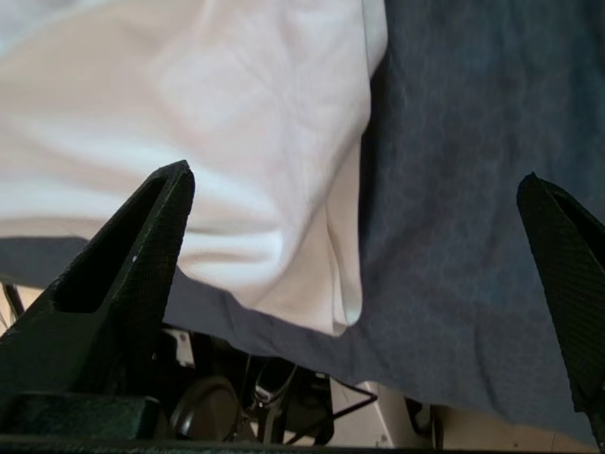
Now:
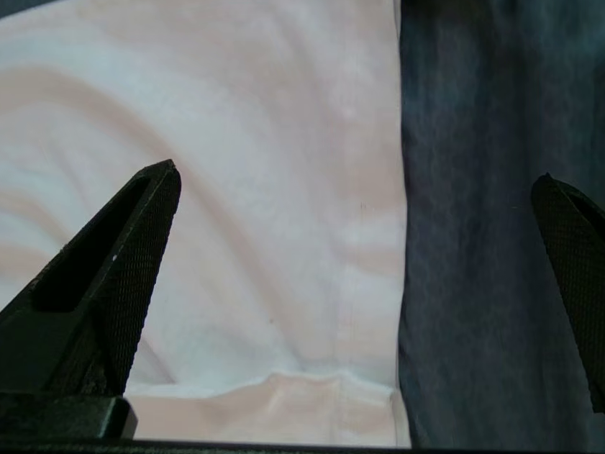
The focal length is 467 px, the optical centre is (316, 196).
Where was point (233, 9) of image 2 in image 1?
out of view
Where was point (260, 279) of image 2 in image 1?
out of view
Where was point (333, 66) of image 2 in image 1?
out of view
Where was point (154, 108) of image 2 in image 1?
out of view
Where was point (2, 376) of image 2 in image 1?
on the gripper
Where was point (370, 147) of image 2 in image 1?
out of view
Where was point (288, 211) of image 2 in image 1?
out of view
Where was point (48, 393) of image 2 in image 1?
on the gripper
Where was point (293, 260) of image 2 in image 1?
out of view
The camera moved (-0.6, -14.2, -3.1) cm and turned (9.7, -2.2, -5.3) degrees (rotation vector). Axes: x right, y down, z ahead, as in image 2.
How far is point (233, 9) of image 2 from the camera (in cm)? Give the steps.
In image 1: out of view, so can't triangulate
Estimated depth ≈ 20.7 cm
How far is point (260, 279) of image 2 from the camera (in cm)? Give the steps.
In image 1: out of view, so can't triangulate
Estimated depth ≈ 21.7 cm
